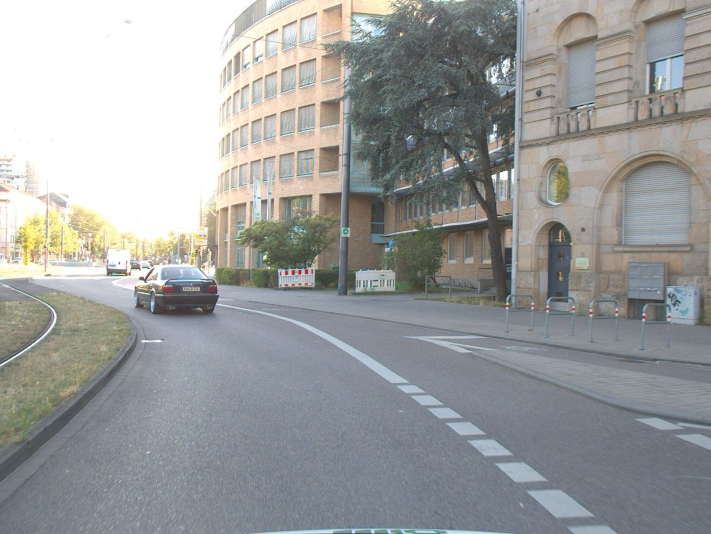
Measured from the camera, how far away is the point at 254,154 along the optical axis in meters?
65.6

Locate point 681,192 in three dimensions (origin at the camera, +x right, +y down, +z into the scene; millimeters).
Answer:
(9210, -1992, 20281)

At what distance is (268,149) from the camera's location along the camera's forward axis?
208 ft

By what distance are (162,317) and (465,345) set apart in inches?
384

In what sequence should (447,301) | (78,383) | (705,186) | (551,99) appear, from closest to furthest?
1. (78,383)
2. (705,186)
3. (551,99)
4. (447,301)

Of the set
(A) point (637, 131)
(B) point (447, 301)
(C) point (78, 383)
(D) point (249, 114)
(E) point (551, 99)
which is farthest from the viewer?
(D) point (249, 114)

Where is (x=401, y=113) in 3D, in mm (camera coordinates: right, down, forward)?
(1712, -5466, 26893)

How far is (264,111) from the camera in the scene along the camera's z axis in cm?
6421

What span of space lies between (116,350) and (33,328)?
4.62 meters

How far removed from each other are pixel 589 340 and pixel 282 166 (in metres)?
49.0

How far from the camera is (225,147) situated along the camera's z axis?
73743 millimetres

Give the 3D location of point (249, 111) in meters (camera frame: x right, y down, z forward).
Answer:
(-9.82, -13.75, 66.67)

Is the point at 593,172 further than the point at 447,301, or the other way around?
the point at 447,301

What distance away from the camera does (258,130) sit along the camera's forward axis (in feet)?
214

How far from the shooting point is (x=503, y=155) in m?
30.0

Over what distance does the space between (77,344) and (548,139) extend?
1689cm

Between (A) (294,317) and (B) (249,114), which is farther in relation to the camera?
(B) (249,114)

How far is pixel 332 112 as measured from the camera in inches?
2304

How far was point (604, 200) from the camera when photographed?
22248 mm

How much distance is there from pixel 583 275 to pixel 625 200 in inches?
99.5

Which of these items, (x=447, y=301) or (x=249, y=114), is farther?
(x=249, y=114)

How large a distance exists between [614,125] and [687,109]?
2.31m

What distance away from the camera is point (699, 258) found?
19.7 m
